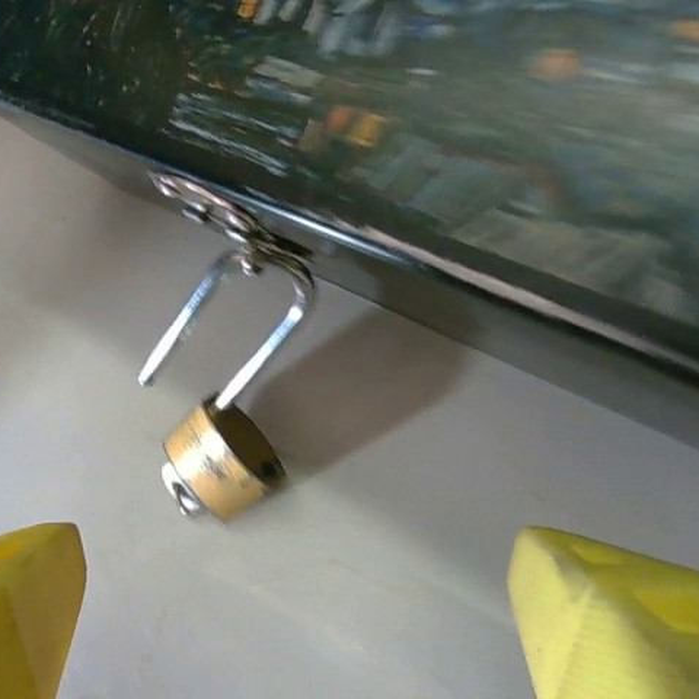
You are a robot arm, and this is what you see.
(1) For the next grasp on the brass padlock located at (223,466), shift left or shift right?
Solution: left
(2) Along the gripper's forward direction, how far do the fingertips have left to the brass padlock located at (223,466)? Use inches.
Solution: ~2.0 inches
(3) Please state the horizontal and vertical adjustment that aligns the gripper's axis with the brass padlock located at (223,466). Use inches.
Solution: left: 0.8 inches, down: 0.9 inches
